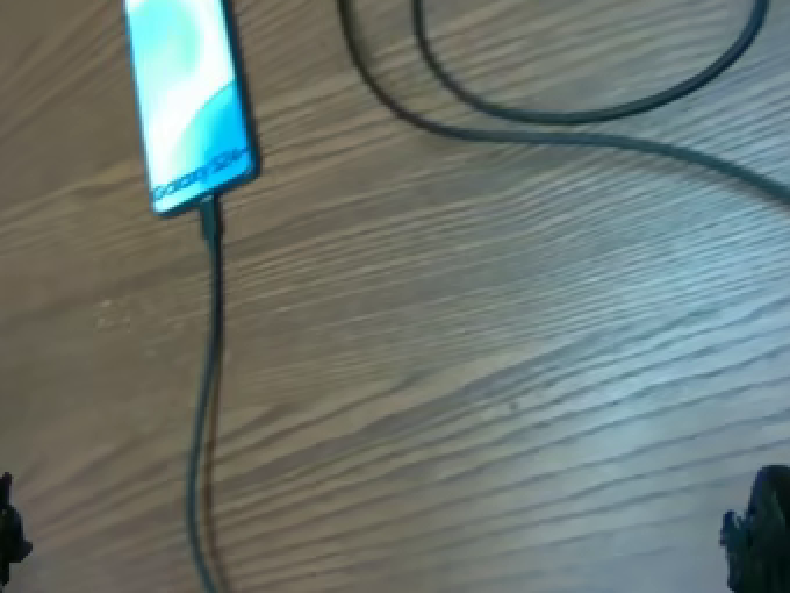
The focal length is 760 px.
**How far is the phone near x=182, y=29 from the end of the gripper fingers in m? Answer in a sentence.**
From the fingertips, the distance to the phone near x=182, y=29 comes to 0.403 meters.

